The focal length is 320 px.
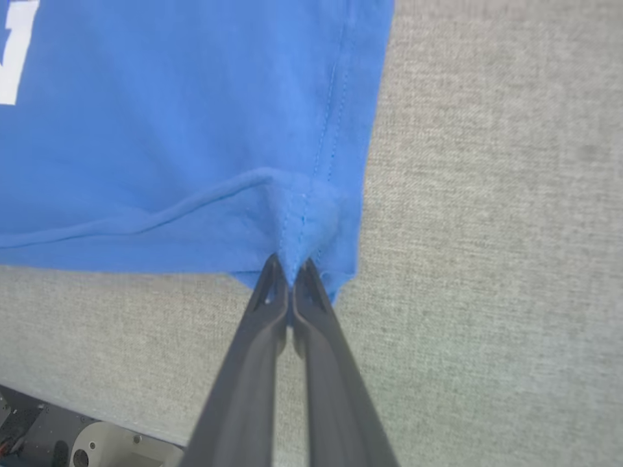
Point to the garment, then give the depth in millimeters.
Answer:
(154, 130), 129 millimeters

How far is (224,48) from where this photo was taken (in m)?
0.13

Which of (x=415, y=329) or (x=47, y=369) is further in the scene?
(x=47, y=369)

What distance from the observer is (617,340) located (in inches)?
4.32

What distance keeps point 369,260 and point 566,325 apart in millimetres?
66

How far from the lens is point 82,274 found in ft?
0.45

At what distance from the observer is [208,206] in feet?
0.41

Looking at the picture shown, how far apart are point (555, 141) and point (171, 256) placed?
0.15 m

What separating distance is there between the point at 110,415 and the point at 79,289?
0.204 feet

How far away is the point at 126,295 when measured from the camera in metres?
0.14

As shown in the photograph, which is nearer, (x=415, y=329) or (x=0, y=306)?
(x=415, y=329)

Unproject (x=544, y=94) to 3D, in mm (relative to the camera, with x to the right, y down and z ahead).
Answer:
(78, -47, 114)

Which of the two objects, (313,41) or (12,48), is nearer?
(313,41)

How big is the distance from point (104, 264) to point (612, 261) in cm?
19.2

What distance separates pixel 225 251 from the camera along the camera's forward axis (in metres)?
0.13

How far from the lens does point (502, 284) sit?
0.11 m

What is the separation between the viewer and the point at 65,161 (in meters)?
0.14

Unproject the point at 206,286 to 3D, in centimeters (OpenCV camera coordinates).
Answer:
(-4.3, 2.2, 12.9)
